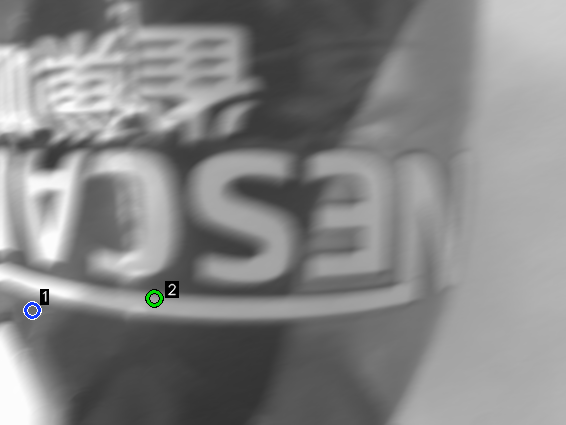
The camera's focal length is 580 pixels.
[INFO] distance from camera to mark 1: 57mm
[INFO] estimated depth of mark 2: 51mm
